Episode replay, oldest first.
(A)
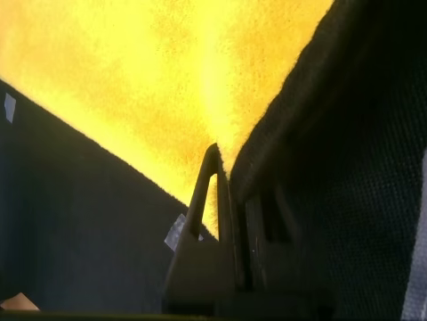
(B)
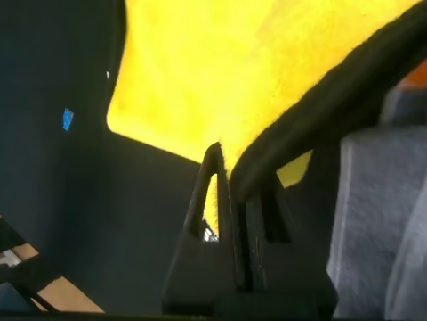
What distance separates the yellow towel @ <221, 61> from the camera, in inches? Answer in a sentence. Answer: The yellow towel @ <221, 61> appears at a camera distance of 8.4 inches.
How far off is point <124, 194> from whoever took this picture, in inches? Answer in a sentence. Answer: From the viewpoint of this photo, point <124, 194> is 12.1 inches away.
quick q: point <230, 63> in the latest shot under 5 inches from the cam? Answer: no
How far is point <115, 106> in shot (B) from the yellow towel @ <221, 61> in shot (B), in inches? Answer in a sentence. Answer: From point <115, 106> in shot (B) to the yellow towel @ <221, 61> in shot (B) it is 4.6 inches.
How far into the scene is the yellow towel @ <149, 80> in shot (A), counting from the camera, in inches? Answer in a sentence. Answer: The distance between the camera and the yellow towel @ <149, 80> in shot (A) comes out to 6.1 inches.
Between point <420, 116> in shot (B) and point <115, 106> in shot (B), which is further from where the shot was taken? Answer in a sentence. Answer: Of point <115, 106> in shot (B) and point <420, 116> in shot (B), the one sitting further away is point <115, 106> in shot (B).
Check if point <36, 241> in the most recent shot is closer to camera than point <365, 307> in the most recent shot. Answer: no
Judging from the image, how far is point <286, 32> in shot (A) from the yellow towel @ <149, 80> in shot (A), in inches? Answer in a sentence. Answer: Measured in 3D, the distance from point <286, 32> in shot (A) to the yellow towel @ <149, 80> in shot (A) is 3.0 inches.
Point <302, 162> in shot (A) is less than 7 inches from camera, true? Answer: yes
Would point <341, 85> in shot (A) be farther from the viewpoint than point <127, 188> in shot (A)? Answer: no
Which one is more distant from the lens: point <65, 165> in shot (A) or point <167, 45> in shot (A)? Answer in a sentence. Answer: Of point <65, 165> in shot (A) and point <167, 45> in shot (A), the more remote from the camera is point <65, 165> in shot (A).
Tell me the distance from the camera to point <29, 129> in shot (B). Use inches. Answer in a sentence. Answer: Along the camera's viewing axis, point <29, 129> in shot (B) is 15.1 inches out.
